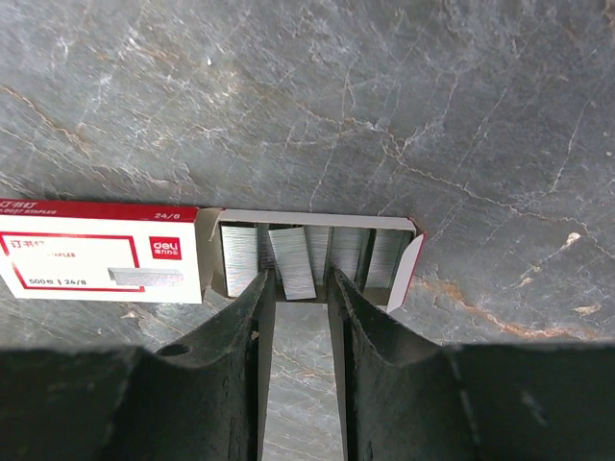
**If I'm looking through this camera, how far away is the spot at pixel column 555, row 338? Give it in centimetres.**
Maybe 18 cm.

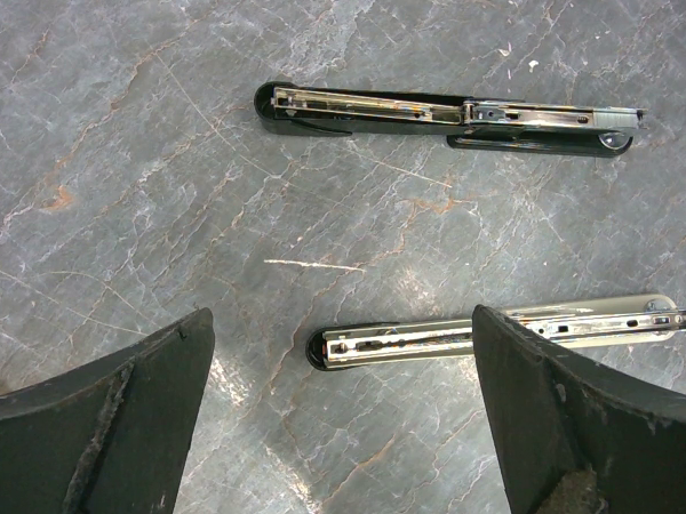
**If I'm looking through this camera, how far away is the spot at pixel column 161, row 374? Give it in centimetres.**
Maybe 11 cm.

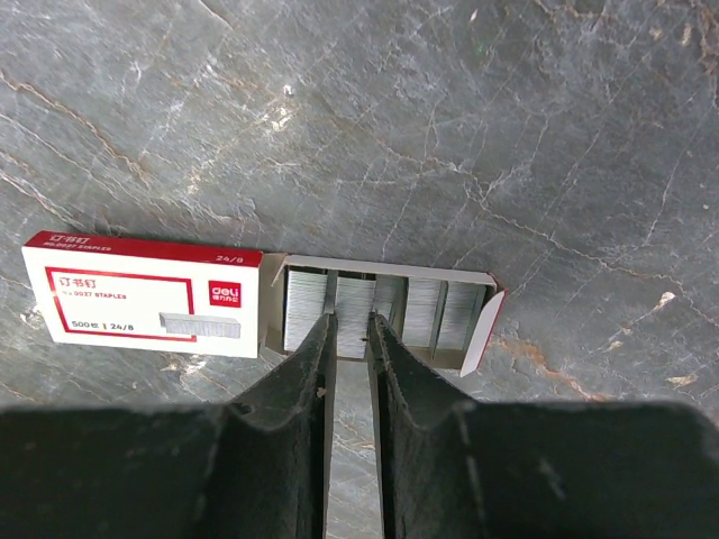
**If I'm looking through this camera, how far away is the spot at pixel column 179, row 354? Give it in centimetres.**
Maybe 18 cm.

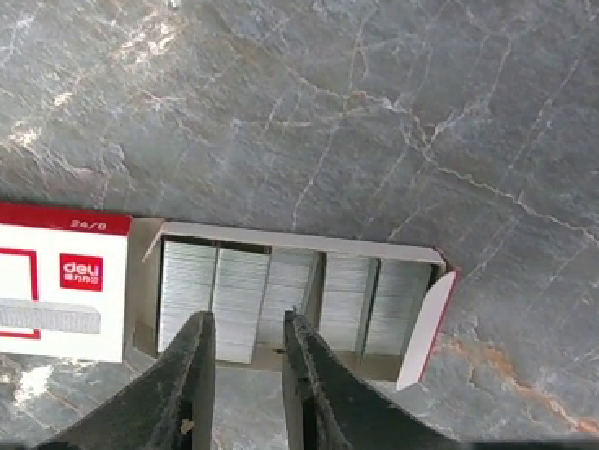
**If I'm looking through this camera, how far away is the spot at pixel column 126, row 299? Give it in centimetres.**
Maybe 15 cm.

